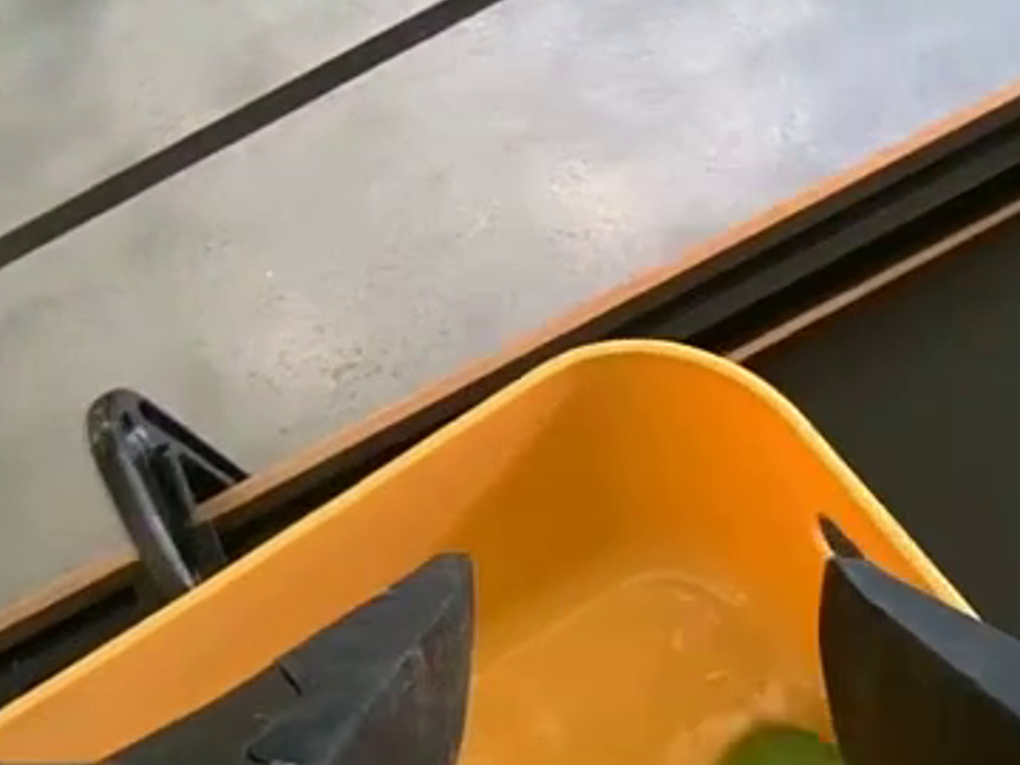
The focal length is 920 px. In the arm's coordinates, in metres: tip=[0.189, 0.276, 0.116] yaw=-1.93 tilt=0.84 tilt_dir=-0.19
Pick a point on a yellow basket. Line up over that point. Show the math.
Yellow basket: pixel (633, 483)
Where the gripper would land: (699, 761)
Gap right in the picture ~ -0.008 m
Gap up in the picture ~ 0.057 m
Picture right, in the arm's axes = (cos(yaw), sin(yaw)) = (cos(-1.93), sin(-1.93)) = (-0.352, -0.936)
Picture up, in the arm's axes = (-sin(yaw), cos(yaw)) = (0.936, -0.352)
Move = gap right * picture right + gap up * picture up = -0.008 * (-0.352, -0.936) + 0.057 * (0.936, -0.352) = (0.056, -0.013) m
Target = tip + move = (0.189, 0.276) + (0.056, -0.013) = (0.245, 0.263) m
Distance to move = sqrt(0.056**2 + (-0.013)**2) = 0.057 m
Already lined up (within 0.02 m)? 0.057 >= 0.02, so no
